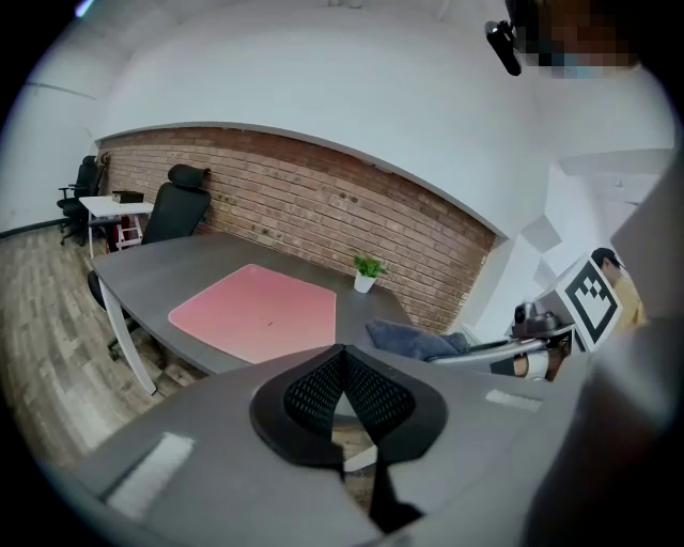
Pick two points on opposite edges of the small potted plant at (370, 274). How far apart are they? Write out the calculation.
True size ≈ 15.4 cm
Endpoints: (370, 258), (370, 287)
Size in the image = 287 - 258 = 29 px
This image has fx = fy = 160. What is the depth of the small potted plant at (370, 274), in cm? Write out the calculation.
Depth = focal length × true size / size in the image = 160 × 15.4 / 29 = 85.0 cm
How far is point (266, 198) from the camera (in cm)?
88.0
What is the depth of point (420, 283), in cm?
103.6
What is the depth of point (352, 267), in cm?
100.0
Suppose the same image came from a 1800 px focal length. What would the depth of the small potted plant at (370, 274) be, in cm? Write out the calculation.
Depth = focal length × true size / size in the image = 1800 × 15.4 / 29 = 955.9 cm
